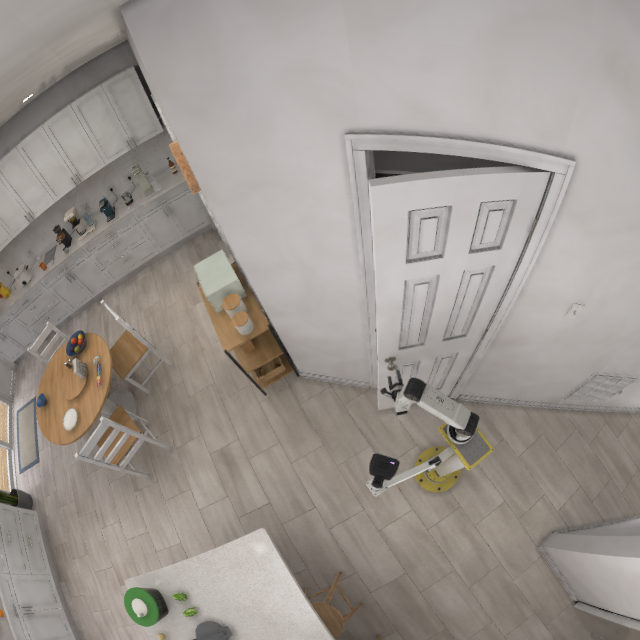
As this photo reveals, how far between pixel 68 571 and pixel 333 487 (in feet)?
10.175

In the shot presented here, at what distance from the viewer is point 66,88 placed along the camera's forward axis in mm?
2159

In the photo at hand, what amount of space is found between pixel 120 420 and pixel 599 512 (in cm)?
413.8

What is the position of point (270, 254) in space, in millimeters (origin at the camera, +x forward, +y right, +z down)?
(1469, -229, -304)

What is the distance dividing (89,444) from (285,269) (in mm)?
1877

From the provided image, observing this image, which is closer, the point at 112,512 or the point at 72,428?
the point at 72,428

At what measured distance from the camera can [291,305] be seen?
182.1cm

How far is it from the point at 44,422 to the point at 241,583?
2.304 m

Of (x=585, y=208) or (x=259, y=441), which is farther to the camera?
(x=259, y=441)

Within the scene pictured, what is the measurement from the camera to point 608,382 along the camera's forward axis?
164.6 cm

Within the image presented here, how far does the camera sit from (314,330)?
2016 mm

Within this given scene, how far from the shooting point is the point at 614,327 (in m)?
1.208

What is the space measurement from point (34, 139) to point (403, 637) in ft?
18.709

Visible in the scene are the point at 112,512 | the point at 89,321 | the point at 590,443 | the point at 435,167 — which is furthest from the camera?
the point at 89,321

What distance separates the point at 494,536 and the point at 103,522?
11.409ft

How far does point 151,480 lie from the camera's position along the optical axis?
244.7cm

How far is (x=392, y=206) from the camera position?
85.9 cm

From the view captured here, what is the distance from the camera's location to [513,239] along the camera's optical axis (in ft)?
3.285

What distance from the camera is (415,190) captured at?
0.816 meters

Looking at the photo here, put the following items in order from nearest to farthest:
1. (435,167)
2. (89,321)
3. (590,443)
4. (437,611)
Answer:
(435,167) → (437,611) → (590,443) → (89,321)

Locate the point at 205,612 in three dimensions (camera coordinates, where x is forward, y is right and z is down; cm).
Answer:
(112.8, -60.0, 153.3)

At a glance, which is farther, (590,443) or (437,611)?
(590,443)

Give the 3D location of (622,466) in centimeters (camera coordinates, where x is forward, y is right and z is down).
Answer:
(173.9, 265.2, 128.4)
